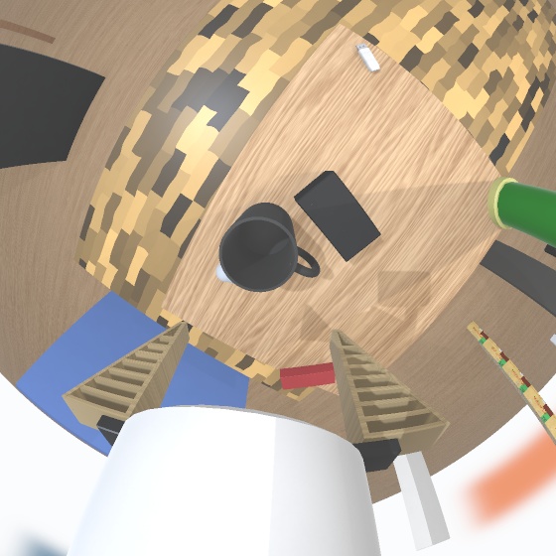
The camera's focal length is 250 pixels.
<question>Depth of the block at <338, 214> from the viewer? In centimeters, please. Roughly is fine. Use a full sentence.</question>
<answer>Judging by eye, the block at <338, 214> is 27 cm from the camera.</answer>
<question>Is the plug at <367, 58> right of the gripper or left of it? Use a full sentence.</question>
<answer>Relative to my fingers, the plug at <367, 58> is on my right.</answer>
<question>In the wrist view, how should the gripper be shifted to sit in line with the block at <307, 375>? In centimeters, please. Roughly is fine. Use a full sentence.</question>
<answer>Getting the TCP in line with the block at <307, 375> takes 6 cm to the right and 24 cm down.</answer>
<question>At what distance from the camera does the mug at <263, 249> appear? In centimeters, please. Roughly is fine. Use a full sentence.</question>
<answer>The camera is separated from the mug at <263, 249> by 35 cm.</answer>
